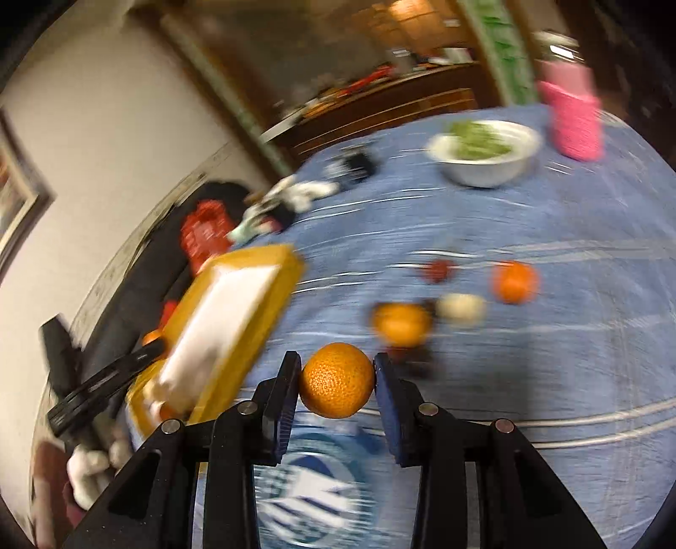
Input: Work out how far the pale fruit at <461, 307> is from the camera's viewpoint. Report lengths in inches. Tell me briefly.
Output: About 7.1 inches from the camera.
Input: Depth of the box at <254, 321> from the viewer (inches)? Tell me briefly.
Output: That's 10.9 inches.
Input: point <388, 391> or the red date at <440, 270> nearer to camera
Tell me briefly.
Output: Going with point <388, 391>.
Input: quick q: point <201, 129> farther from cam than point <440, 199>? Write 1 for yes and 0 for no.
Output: 1
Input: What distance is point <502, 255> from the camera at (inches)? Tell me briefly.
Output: It's about 8.0 inches away.
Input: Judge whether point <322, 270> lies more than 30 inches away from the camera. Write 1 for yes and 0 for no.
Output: 0
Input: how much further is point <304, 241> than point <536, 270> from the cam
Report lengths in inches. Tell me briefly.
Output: About 8.9 inches.
